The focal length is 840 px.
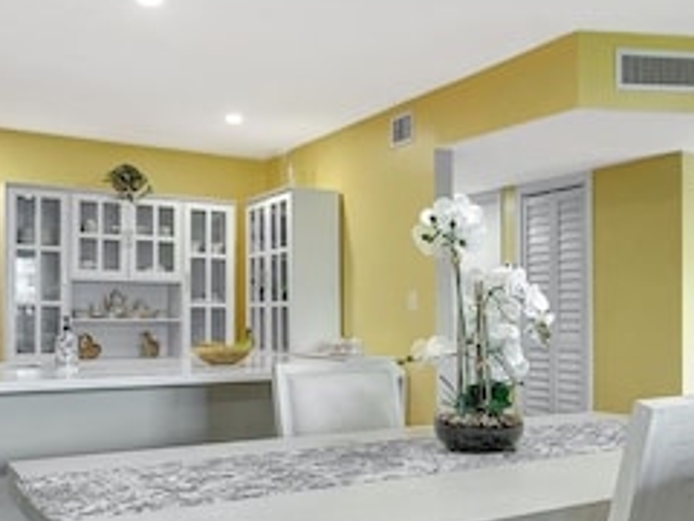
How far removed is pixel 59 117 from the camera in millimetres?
5545

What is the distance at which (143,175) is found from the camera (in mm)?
6197

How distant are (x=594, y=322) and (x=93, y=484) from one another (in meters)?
4.54

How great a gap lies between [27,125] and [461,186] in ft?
9.76

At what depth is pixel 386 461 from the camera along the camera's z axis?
1968 mm

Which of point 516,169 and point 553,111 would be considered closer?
point 553,111

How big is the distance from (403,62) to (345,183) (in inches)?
57.7

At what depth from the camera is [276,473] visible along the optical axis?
1829 mm

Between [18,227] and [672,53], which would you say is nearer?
[672,53]

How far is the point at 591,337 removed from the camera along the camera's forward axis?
5.68 metres

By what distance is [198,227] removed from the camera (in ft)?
20.4

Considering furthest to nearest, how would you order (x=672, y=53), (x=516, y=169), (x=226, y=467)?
1. (x=516, y=169)
2. (x=672, y=53)
3. (x=226, y=467)

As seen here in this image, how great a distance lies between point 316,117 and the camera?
547cm

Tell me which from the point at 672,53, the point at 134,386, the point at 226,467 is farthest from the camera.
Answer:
the point at 672,53

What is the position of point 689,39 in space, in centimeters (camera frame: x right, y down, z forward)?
(159, -101, 388)

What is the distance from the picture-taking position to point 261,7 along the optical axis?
11.8 ft

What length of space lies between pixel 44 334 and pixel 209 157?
6.15ft

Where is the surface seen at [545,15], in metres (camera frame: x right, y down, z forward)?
(0.86, -1.05, 3.67)

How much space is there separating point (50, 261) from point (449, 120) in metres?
2.86

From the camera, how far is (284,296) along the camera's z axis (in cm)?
560

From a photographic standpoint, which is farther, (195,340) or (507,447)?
(195,340)

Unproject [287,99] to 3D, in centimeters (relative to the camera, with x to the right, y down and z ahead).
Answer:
(-34, -93, 506)

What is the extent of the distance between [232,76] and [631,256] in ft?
9.15
